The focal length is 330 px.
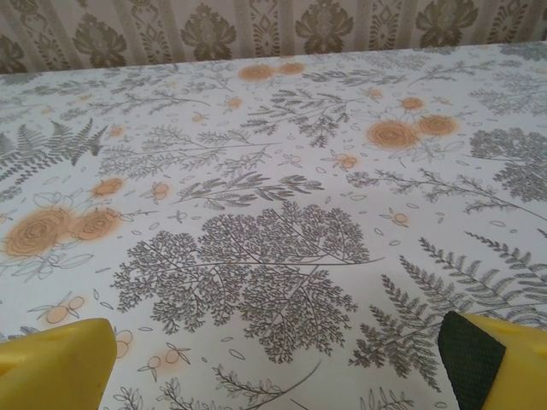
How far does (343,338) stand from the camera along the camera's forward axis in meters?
0.168

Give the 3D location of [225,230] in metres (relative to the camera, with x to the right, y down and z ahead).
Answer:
(-0.034, 0.017, 0.224)

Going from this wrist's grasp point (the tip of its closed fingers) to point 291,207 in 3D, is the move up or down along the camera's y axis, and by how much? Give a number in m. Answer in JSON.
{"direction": "up", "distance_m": 0.034}

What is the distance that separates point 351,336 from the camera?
0.555ft

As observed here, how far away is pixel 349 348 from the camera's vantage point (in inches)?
6.50

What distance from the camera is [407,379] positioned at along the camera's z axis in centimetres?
15.3

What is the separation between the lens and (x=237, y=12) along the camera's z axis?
0.383 meters

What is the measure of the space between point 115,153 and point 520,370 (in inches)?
12.12

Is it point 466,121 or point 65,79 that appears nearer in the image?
point 466,121

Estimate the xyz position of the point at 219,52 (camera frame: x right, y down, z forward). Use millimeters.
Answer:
(-72, -192, 419)

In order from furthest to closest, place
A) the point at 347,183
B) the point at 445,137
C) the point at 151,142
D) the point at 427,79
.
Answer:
the point at 427,79 → the point at 151,142 → the point at 445,137 → the point at 347,183

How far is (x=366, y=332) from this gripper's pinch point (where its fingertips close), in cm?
9.3

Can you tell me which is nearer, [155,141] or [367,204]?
[367,204]

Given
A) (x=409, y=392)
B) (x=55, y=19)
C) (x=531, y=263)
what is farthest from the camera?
(x=55, y=19)

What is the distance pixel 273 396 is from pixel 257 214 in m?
0.114

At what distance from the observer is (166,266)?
0.207m

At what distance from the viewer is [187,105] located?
1.118 ft

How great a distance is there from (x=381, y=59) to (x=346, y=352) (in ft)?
1.079

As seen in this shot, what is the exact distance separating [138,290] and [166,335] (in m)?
0.036

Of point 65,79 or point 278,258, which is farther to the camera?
point 65,79

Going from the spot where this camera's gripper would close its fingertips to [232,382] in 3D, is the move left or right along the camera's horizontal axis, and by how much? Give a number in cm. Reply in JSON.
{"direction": "left", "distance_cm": 2.2}

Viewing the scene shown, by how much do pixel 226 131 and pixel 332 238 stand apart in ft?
0.491

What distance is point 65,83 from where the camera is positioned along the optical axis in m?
0.402

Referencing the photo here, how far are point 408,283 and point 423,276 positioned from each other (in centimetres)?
1.1

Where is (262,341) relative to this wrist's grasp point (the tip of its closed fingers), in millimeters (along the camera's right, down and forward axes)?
(-8, 35, 78)

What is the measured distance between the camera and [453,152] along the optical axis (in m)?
0.255

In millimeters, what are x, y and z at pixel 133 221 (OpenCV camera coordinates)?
(-101, 12, 236)
